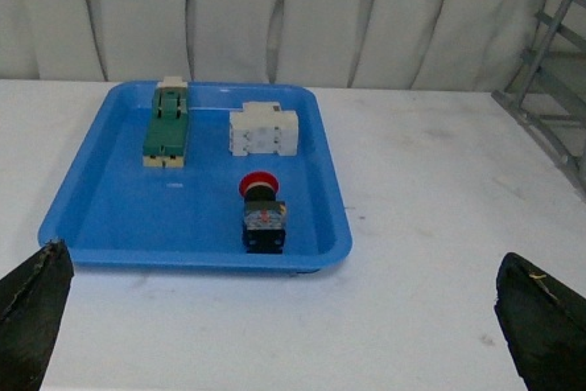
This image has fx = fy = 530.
(1) What's the remaining forward stroke to the blue tray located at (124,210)?
[a] 333 millimetres [b] 724 millimetres
Solution: [a]
(2) The blue tray right of the gripper?
[a] No [b] Yes
Solution: [a]
